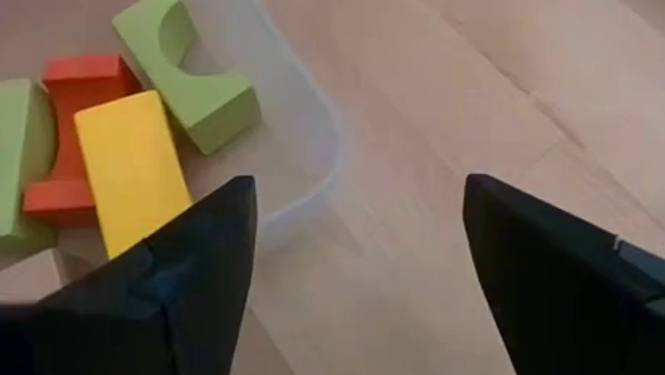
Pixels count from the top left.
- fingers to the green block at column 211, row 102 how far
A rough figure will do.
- 103 mm
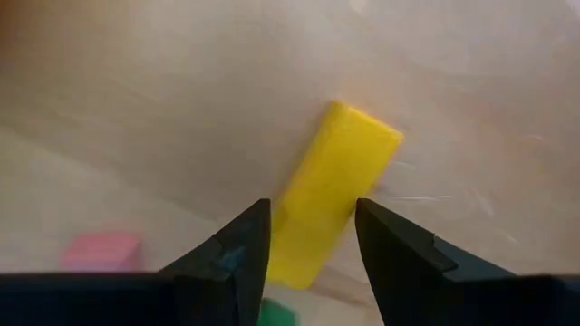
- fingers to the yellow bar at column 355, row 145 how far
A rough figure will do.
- 28 mm
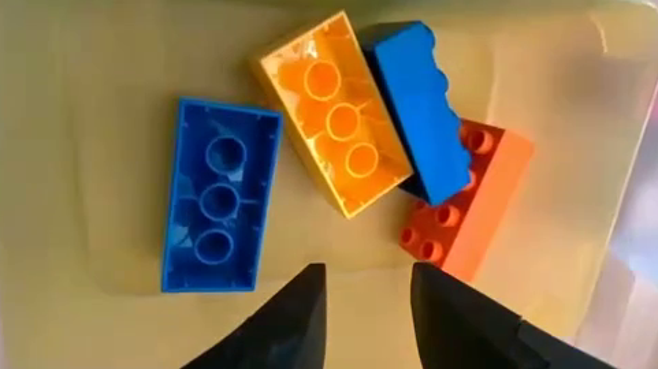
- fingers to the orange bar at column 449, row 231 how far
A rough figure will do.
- 79 mm
